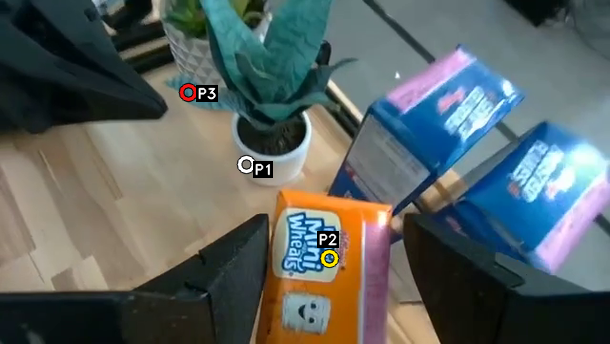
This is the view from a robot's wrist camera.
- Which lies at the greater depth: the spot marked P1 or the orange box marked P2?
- the spot marked P1
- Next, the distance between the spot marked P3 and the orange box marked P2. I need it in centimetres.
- 20 cm
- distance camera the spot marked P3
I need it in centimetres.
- 24 cm
